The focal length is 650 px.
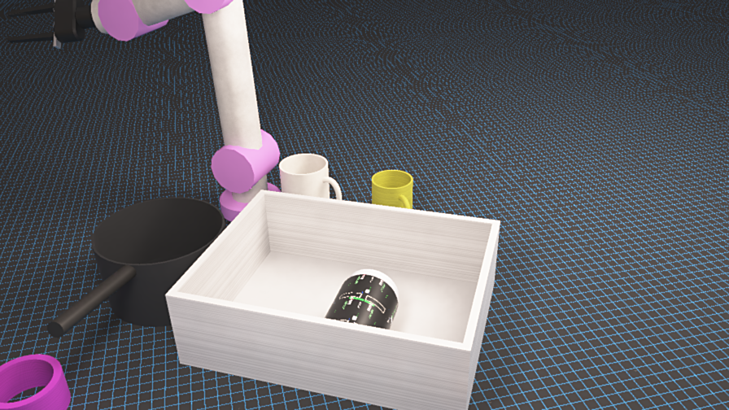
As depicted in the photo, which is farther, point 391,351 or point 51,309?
point 51,309

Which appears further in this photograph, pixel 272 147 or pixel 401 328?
pixel 272 147

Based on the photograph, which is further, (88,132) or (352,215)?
(88,132)

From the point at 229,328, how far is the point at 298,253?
0.301 meters

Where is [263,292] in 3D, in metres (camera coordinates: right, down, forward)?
(-0.163, 0.141, 1.047)

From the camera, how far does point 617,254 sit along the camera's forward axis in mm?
1126

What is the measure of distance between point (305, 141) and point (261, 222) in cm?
50.4

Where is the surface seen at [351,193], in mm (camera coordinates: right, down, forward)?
(-28, -24, 1337)

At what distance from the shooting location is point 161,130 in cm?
164.5

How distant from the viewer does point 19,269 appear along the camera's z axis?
3.679ft

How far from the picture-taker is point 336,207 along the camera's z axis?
1.063 metres

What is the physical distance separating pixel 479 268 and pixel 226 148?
495 millimetres

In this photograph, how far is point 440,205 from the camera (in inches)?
50.63

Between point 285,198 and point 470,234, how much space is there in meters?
0.311

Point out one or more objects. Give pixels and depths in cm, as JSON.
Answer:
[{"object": "pot", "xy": [141, 244], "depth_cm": 111.0}]

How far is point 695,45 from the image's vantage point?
218.9 cm

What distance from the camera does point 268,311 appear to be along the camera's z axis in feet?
2.691

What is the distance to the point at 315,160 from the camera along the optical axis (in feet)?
4.082
